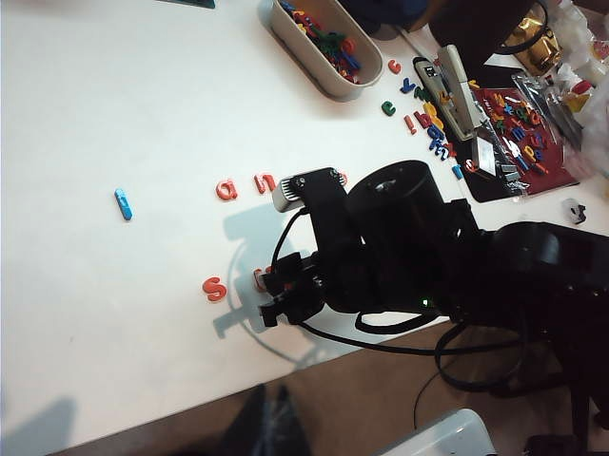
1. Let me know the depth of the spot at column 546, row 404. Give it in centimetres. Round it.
166 centimetres or so.
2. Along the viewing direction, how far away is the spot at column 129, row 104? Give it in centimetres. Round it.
Roughly 47 centimetres.
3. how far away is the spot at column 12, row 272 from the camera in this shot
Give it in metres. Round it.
The spot at column 12, row 272 sits about 0.36 metres away.
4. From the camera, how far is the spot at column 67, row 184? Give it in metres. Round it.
0.41 metres or so.
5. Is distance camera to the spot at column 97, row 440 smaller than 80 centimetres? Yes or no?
Yes.
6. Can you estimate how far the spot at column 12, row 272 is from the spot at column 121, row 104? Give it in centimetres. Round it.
About 20 centimetres apart.
